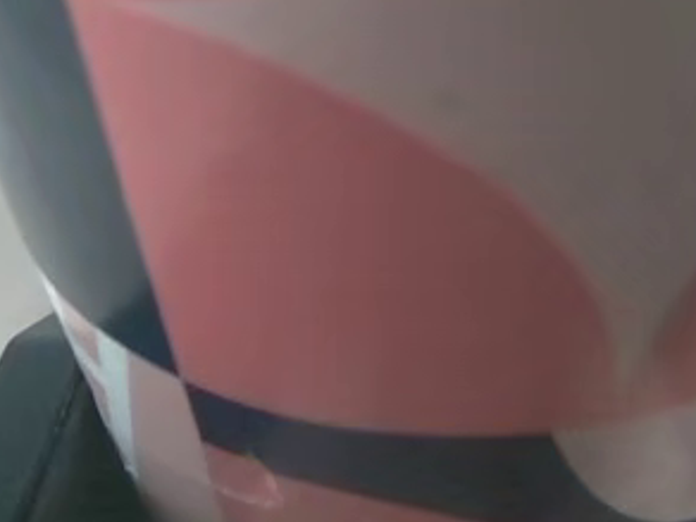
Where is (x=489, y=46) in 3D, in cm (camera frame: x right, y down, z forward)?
(0.6, -0.9, 4.0)

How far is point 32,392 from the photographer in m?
0.068

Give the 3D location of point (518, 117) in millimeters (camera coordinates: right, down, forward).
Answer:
(8, -6, 43)

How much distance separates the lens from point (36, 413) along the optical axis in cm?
6.6

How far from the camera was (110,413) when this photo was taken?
62 millimetres

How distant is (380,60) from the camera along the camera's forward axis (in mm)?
41

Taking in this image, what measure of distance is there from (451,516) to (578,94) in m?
0.026

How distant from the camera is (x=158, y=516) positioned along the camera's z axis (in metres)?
0.067

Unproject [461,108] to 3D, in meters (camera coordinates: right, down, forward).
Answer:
(0.005, -0.007, 0.042)

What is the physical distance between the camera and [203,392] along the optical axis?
5.3cm

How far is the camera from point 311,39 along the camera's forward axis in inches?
1.63

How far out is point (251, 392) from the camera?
0.170 ft

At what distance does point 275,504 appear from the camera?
0.183ft
